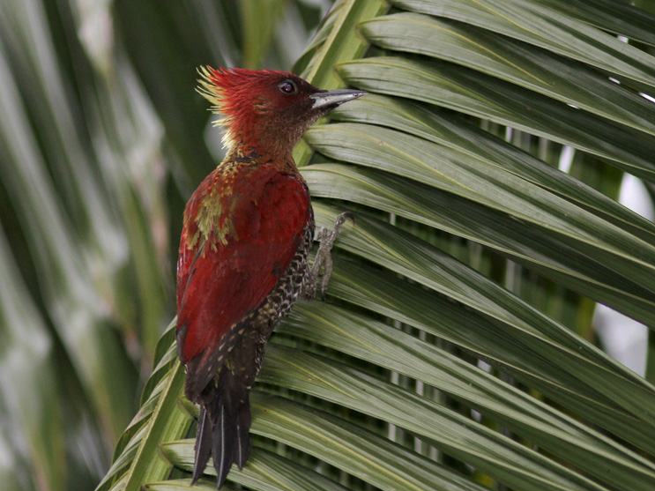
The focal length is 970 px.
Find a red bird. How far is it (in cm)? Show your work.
Pixel: (247, 251)
Edge pixels: (219, 487), (275, 71)
Size in pixels = sqrt((275 - 219)^2 + (487 - 71)^2) = 420 px
Real size: about 22.5 cm
Distance = focal length * real size / size in pixels = 970 * 22.5 / 420 = 52.0 cm
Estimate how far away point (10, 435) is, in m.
0.60
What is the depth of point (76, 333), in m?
0.61
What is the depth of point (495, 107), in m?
0.48
